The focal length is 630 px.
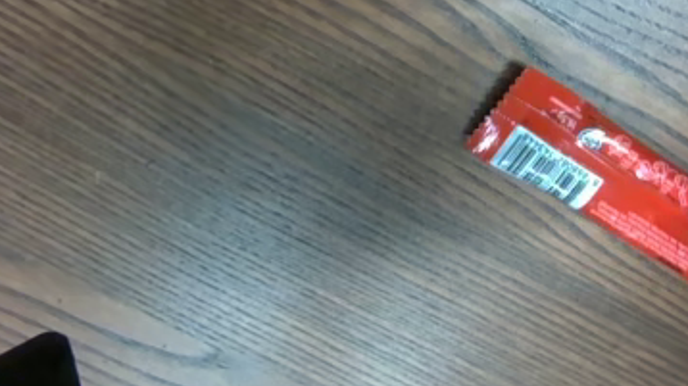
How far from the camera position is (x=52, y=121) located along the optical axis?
0.220m

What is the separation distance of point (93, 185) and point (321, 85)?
90 millimetres

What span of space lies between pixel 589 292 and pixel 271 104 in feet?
0.422

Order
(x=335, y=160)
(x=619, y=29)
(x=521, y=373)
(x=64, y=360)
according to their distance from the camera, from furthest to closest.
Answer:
(x=521, y=373) > (x=335, y=160) > (x=619, y=29) > (x=64, y=360)

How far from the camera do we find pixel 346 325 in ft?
0.769

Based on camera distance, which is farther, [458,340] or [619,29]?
[458,340]

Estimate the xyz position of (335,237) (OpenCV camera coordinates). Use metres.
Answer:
(-0.003, 0.015, 0.222)

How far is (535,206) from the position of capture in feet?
0.684

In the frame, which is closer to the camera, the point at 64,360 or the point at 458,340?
the point at 64,360

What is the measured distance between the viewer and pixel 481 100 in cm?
19.8

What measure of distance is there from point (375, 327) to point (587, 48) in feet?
0.403

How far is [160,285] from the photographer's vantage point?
0.781ft

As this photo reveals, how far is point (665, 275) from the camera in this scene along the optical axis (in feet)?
0.694

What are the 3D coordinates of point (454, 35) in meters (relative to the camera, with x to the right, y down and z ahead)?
(0.035, -0.050, 0.191)

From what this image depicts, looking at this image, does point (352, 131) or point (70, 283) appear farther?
point (70, 283)

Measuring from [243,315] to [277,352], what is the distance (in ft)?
0.064

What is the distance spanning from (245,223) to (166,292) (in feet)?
0.139

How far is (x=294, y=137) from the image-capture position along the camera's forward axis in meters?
0.211

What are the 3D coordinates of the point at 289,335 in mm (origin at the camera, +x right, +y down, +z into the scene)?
(-20, 52, 239)

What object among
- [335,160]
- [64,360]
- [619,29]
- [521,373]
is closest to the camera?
[64,360]

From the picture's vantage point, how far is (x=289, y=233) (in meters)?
0.224

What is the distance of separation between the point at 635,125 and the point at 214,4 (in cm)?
14.1

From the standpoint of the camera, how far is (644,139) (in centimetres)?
19.5
